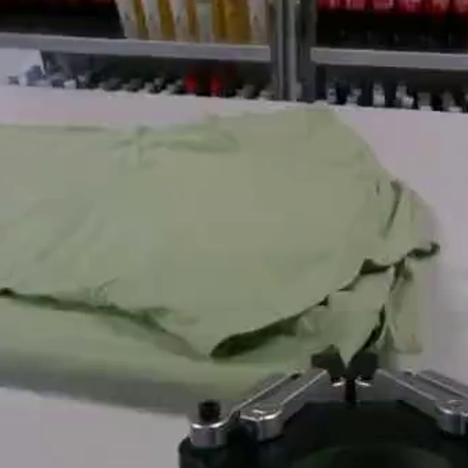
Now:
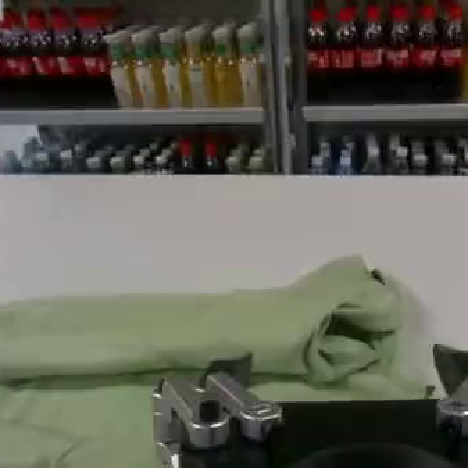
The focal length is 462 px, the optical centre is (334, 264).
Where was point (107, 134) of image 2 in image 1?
[112, 65]
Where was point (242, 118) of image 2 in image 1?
[249, 56]
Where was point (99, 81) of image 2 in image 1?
[104, 7]
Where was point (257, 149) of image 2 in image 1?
[264, 90]
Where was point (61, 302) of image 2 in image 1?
[67, 195]
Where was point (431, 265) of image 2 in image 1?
[422, 188]
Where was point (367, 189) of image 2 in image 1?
[367, 120]
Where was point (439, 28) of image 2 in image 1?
out of view
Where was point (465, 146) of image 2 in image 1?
out of view
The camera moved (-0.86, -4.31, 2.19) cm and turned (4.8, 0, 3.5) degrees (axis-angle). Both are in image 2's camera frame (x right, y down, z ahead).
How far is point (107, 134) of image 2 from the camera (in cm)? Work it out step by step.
In image 1: (112, 65)
Lens distortion: small
Corrected for the turn = (112, 65) rotated by (-4.8, 0, -3.5) degrees = (109, 123)
Disparity in y = 123 - 134 = -11 px
Pixels from centre = 123 - 264 = -141 px
Depth = (focal length × move down - pixels from centre × move ahead) / disparity = (462 × (-4.31) - (-141) × 2.19) / (-11) = (-1991.22 - (-308.79)) / (-11) = -1682.43 / (-11) = 152.9 cm
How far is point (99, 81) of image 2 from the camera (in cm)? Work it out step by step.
In image 1: (104, 7)
Lens distortion: small
Corrected for the turn = (104, 7) rotated by (-4.8, 0, -3.5) degrees = (100, 69)
Disparity in y = 69 - 81 = -12 px
Pixels from centre = 69 - 264 = -195 px
Depth = (focal length × move down - pixels from centre × move ahead) / disparity = (462 × (-4.31) - (-195) × 2.19) / (-12) = (-1991.22 - (-427.05)) / (-12) = -1564.17 / (-12) = 130.3 cm
